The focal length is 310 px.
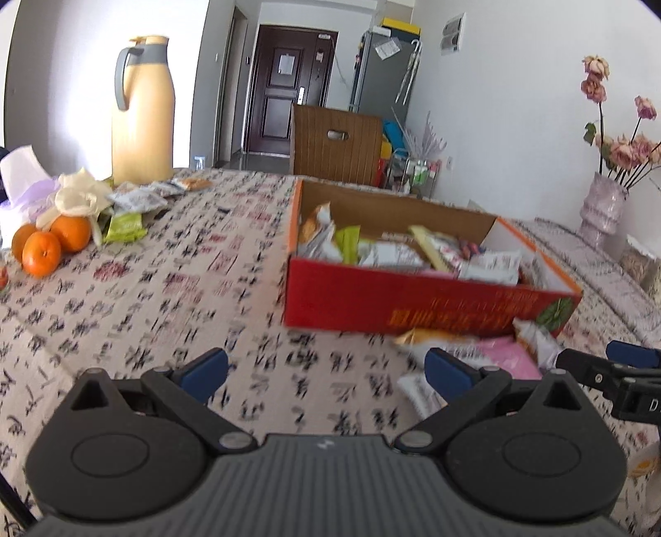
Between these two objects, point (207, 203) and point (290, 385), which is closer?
point (290, 385)

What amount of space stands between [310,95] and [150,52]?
4362mm

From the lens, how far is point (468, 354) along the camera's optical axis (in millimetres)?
208

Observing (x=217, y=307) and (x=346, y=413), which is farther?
(x=217, y=307)

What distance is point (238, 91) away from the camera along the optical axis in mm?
3516

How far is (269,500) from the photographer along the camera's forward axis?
0.042 meters

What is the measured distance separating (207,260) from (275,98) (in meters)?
4.644

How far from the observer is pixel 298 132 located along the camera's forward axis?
1081 millimetres

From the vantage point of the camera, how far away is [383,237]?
0.453 meters

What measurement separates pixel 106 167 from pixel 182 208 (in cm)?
287.9

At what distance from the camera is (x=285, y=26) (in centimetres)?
345.1

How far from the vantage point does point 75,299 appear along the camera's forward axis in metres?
0.226

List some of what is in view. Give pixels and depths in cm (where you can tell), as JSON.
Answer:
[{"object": "red box", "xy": [413, 301], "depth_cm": 24.3}, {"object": "oranges", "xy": [49, 244]}, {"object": "tall yellow jug", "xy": [142, 111], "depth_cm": 43.9}]

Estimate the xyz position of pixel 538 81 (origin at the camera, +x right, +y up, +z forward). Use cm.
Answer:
(95.1, 87.1, 93.3)

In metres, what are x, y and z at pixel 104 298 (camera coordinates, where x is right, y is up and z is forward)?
(-0.213, -0.023, 0.238)

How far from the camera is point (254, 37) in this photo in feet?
11.289

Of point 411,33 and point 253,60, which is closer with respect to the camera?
point 411,33

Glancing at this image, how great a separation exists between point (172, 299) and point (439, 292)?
0.236 meters
